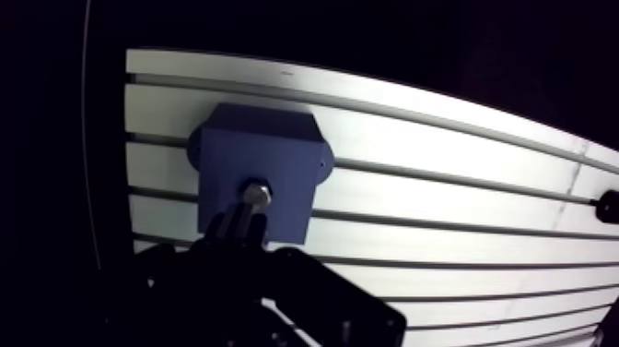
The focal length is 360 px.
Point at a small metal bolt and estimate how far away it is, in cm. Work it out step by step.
Pixel: (261, 190)
Edge pixels: (249, 187), (266, 206)
Apparent span = sqrt((266 - 249)**2 + (206 - 187)**2) = 25 px
Real span ~ 1.6 cm
Depth = focal length * real span / apparent span = 360 * 1.6 / 25 = 23.0 cm
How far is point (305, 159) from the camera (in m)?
0.22
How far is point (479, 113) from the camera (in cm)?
28.5
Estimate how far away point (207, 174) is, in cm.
21.5
